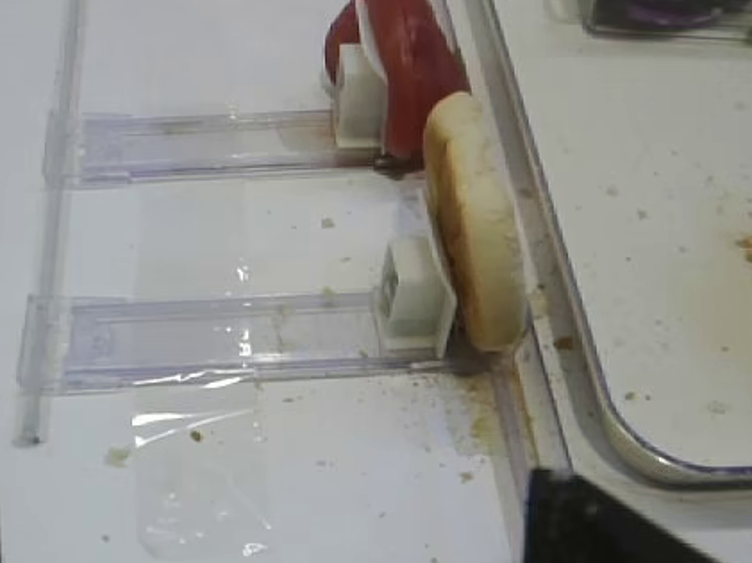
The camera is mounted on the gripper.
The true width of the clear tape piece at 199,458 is 44mm.
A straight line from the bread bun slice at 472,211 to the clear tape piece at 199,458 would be 123mm long.
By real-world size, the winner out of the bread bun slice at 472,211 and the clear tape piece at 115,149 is the clear tape piece.
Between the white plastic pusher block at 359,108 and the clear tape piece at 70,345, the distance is 149mm.
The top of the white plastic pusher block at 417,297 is 48mm above the work surface.
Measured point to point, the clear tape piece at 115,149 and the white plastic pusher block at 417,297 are 163mm apart.
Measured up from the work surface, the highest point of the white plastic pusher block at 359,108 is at 52mm.
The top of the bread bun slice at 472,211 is 88mm above the work surface.
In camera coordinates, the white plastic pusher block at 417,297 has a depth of 292mm.
